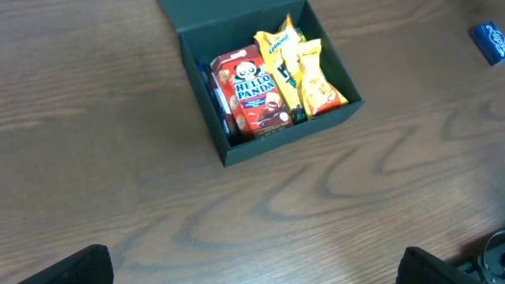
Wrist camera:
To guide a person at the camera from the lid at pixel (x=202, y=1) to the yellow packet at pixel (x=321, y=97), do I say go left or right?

right

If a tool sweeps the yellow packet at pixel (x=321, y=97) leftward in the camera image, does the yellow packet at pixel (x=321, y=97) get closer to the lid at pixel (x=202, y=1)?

yes

